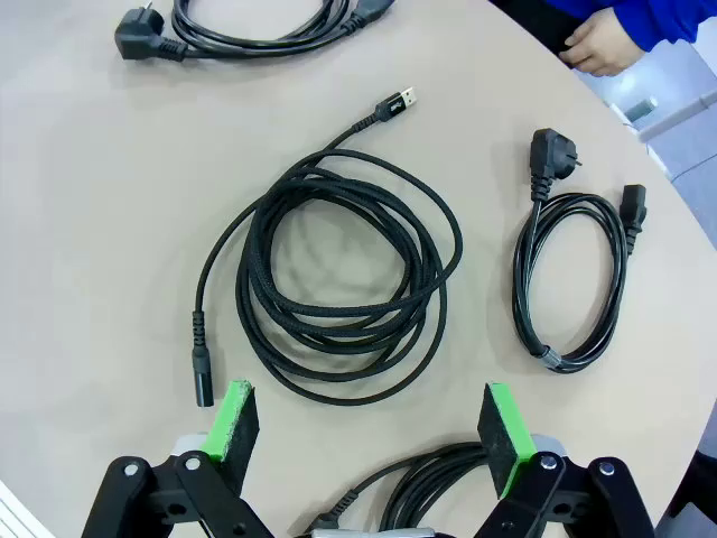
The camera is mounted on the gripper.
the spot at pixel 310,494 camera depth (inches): 9.4
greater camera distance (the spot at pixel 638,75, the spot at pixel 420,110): spot at pixel 638,75
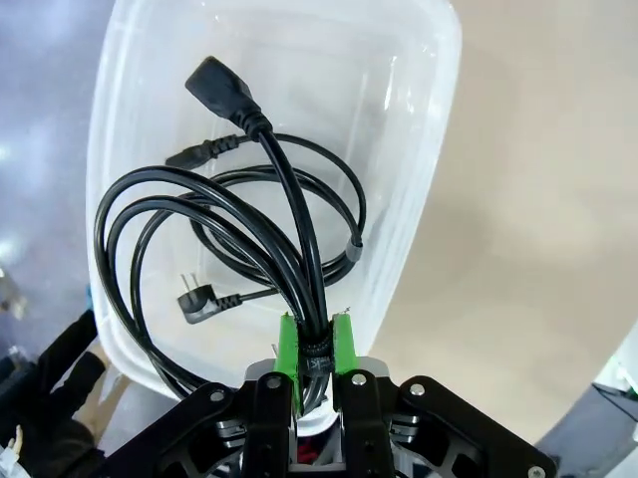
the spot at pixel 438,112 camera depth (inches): 6.8
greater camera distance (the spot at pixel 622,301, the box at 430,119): spot at pixel 622,301
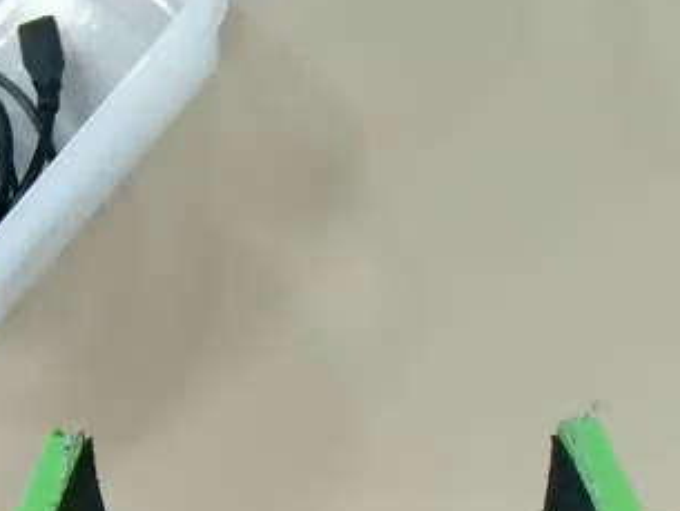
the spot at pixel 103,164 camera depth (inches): 14.2
